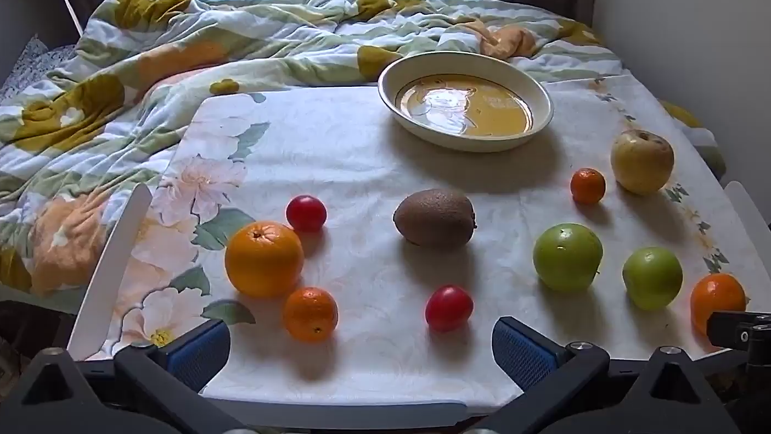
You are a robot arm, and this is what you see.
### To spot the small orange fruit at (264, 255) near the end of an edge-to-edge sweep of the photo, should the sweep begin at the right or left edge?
right

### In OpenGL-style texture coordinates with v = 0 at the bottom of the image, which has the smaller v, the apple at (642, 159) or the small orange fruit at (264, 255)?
the small orange fruit

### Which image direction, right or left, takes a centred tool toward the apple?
right

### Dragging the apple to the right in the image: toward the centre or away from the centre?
away from the centre

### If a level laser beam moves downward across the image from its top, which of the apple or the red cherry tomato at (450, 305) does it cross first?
the apple

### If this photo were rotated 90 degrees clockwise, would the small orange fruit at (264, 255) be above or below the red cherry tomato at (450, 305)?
above

